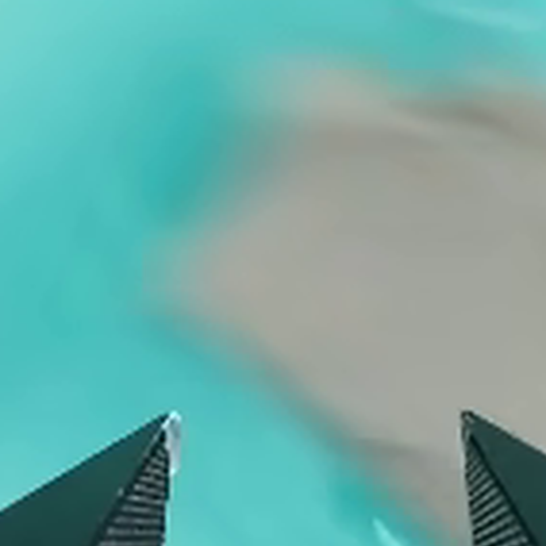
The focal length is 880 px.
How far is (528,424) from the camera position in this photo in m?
0.426

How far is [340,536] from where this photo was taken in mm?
426

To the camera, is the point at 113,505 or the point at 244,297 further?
the point at 244,297

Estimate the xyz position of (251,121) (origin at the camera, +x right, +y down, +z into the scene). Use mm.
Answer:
(-11, -81, 475)

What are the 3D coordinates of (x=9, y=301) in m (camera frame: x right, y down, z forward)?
(-0.139, 0.015, 0.466)

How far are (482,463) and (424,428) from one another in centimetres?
27.6

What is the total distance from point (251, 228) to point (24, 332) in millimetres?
131

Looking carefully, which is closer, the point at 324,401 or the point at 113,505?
the point at 113,505

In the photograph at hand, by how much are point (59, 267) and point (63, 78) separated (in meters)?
0.105

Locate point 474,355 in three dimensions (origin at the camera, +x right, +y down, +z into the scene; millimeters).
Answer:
(100, 41, 436)

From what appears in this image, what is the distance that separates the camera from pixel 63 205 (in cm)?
47.3

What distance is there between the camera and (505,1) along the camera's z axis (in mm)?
473

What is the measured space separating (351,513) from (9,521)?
1.088 ft

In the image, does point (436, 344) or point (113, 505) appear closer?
point (113, 505)

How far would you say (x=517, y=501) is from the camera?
141 mm

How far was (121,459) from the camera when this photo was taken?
0.141 m

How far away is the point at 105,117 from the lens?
48.1cm

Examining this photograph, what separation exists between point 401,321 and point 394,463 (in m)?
0.071

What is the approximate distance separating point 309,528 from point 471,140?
0.702ft

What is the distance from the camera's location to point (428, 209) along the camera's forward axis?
45.4 cm

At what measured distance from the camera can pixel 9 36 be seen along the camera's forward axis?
0.492 meters
